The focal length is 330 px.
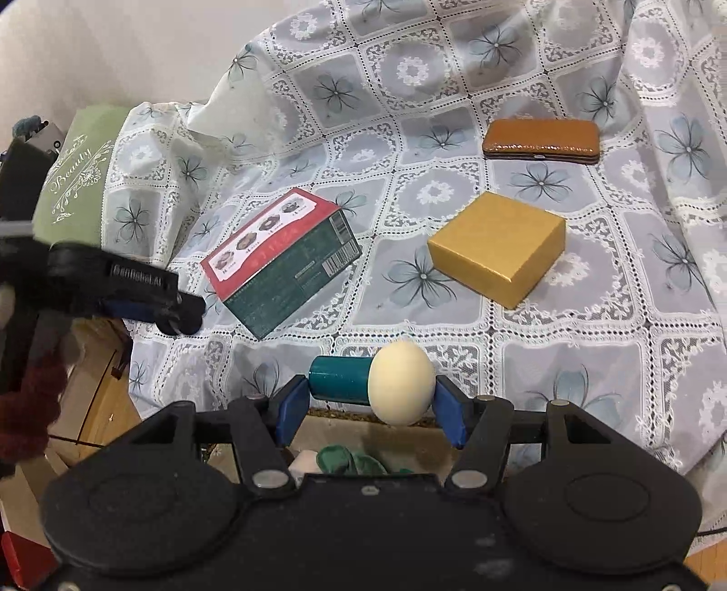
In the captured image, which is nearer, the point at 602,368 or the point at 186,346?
the point at 602,368

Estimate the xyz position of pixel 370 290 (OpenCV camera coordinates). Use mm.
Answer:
(-2, -7, 303)

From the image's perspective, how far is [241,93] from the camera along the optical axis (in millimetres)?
445

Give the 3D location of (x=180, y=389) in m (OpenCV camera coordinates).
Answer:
(-0.210, 0.100, 0.320)

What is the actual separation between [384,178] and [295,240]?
0.191m

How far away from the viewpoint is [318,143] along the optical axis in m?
0.522

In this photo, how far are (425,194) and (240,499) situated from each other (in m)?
0.369

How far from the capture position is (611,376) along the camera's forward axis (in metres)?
0.178

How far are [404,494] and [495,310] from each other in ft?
0.679

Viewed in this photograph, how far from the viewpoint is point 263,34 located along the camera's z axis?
37.4cm

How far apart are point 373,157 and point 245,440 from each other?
0.483m

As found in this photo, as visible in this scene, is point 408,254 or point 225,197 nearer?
point 408,254

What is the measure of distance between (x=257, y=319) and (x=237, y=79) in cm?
39.5

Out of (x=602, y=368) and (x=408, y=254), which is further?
(x=408, y=254)

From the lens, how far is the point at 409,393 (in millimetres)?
121

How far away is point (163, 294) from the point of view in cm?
15.9

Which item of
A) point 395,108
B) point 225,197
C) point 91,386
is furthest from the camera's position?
point 91,386

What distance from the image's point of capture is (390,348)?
0.130 meters

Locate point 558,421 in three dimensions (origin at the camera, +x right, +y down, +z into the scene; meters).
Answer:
(0.048, 0.032, 0.074)

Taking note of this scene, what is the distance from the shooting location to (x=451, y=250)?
0.255 m

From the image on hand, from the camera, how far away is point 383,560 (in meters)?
0.038

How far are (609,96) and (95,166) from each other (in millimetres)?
781

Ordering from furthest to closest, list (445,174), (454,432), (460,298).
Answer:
(445,174), (460,298), (454,432)
